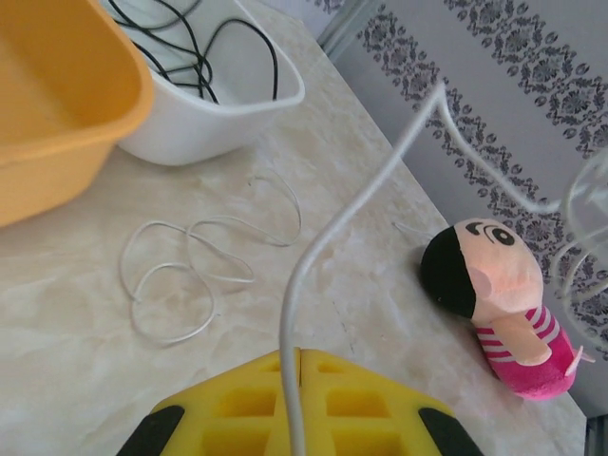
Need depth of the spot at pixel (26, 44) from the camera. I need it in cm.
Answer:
19cm
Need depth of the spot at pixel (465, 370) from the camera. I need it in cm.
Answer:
33cm
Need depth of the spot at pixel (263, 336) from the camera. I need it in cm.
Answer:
22cm
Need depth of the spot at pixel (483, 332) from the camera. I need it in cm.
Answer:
35cm
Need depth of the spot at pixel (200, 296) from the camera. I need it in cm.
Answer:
20cm
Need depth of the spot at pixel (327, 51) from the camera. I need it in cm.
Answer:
69cm
